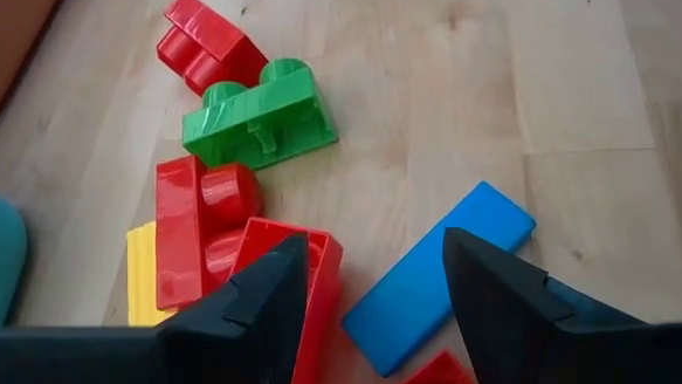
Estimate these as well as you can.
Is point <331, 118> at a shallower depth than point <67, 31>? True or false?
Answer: true
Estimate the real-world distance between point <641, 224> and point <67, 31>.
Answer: roughly 37.4 cm
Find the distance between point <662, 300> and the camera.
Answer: About 12.4 cm.
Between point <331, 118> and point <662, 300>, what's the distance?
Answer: It's about 14.5 cm.
